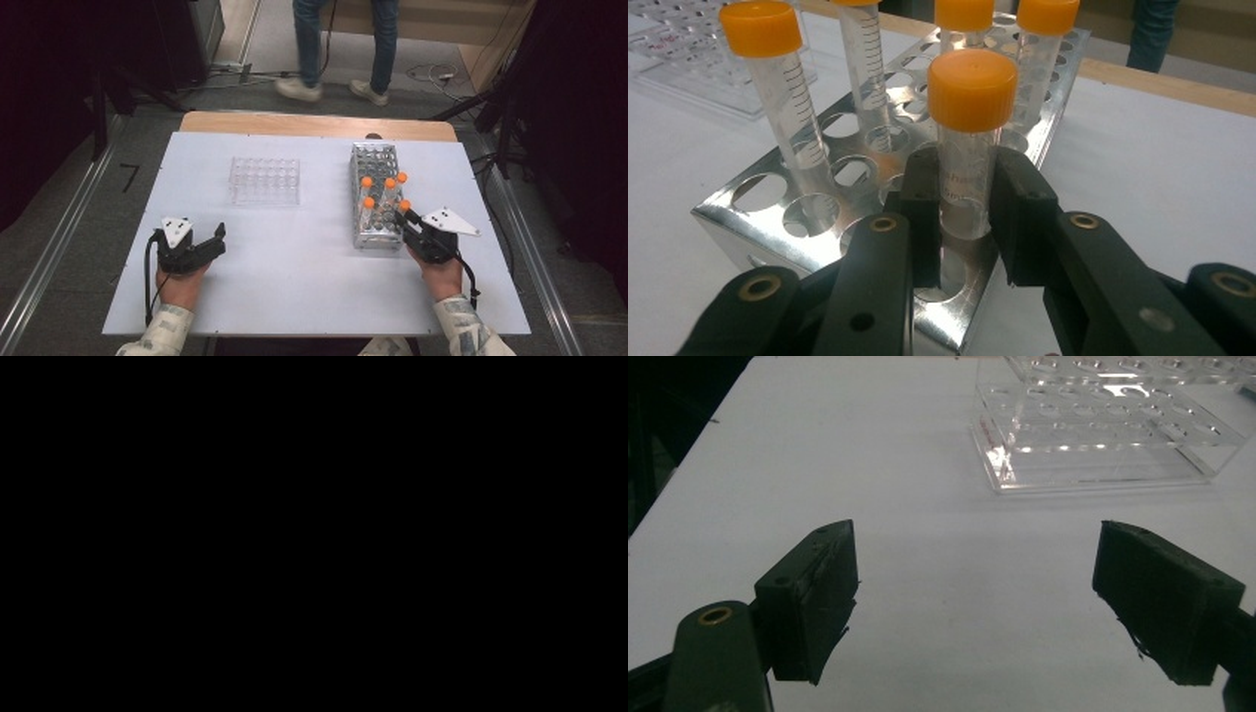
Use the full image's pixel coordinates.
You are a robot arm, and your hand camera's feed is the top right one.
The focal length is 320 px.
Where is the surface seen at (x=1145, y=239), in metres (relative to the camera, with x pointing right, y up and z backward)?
(0.127, -0.038, -0.199)

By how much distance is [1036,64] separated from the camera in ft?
0.42

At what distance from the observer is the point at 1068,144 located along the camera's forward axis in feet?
0.86

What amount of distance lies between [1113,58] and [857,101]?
1.48 metres

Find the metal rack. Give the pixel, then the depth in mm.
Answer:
[812, 245], 102 mm

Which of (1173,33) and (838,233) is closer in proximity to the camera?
(838,233)

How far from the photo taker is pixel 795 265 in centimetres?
9.8

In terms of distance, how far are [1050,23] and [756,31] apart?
9.6 cm

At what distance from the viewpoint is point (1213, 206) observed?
0.22 meters

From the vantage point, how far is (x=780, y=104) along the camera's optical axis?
109mm

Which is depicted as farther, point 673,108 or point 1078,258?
point 673,108

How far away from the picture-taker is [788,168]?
0.412 feet

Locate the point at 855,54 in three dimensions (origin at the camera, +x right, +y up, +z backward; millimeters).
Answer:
(-38, 54, -140)

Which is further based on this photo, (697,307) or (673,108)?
(673,108)

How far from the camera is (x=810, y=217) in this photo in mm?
109

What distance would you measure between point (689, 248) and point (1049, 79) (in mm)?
211

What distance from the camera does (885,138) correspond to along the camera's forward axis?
0.14 m
